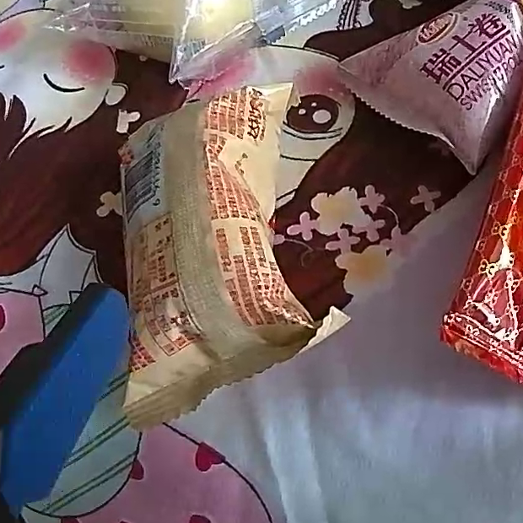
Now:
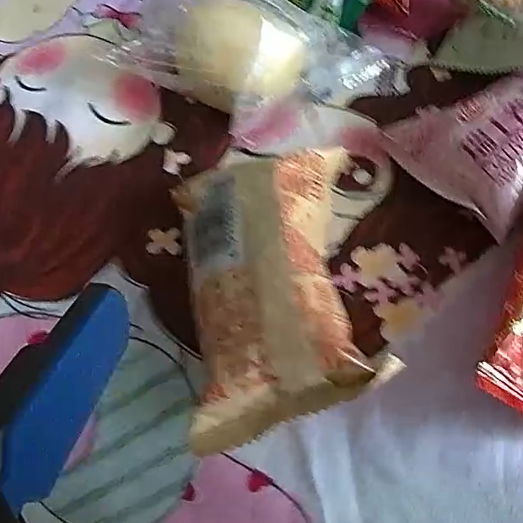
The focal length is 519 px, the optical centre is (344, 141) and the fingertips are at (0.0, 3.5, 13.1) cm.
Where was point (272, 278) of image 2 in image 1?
[192, 224]
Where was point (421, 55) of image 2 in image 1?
out of view
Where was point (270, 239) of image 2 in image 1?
[192, 182]
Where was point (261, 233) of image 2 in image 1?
[183, 176]
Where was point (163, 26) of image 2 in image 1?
out of view
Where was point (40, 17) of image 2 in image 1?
out of view
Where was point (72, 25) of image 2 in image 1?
[30, 2]
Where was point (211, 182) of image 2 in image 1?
[147, 133]
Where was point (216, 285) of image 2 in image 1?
[141, 238]
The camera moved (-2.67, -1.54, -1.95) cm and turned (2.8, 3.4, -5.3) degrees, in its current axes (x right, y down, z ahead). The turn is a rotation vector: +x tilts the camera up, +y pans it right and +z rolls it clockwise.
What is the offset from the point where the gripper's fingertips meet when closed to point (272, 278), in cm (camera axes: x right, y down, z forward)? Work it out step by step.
Same point in image 1: (192, 224)
Lens distortion: small
Corrected for the turn = (192, 224) rotated by (-2.8, -3.4, 5.3) degrees = (148, 236)
Shift in x = 148 - 272 = -124 px
Pixels from centre = 148 - 344 = -196 px
Depth = (focal length * move right - pixels from centre * move ahead) / shift = (519 * (-2.67) - (-196) * (-1.95)) / (-124) = (-1385.73 - 382.2) / (-124) = -1767.93 / (-124) = 14.3 cm
Right of the camera = (x - centre x) * depth / focal length = (272 - 344) * 14.3 / 519 = -2.0 cm
Down from the camera = (y - centre y) * depth / focal length = (278 - 141) * 14.3 / 519 = 3.8 cm
From the fingertips = (right, down, depth) - fingertips = (-2.0, 3.8, 14.3) - (0.0, 3.5, 13.1) = (-2.0, 0.3, 1.2) cm
Between the fingers? maybe
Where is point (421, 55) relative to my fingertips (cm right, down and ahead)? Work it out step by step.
Same point in image 1: out of view, so can't triangulate
Depth ≈ 26.0 cm
Right of the camera = (x - centre x) * depth / focal length = (421 - 344) * 26.0 / 519 = 3.9 cm
Down from the camera = (y - centre y) * depth / focal length = (55 - 141) * 26.0 / 519 = -4.3 cm
From the fingertips = (right, down, depth) - fingertips = (3.9, -4.3, 26.0) - (0.0, 3.5, 13.1) = (3.9, -7.8, 12.9) cm
Between the fingers? no
